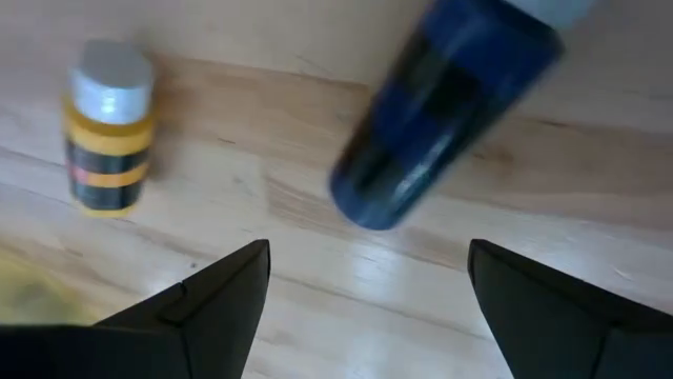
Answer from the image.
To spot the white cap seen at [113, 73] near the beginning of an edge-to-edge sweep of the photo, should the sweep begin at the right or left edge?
Left.

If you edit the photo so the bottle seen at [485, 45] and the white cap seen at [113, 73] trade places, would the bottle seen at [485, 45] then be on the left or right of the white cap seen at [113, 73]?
Left.

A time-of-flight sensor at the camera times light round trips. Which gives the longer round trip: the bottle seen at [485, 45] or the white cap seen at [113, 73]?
The white cap.

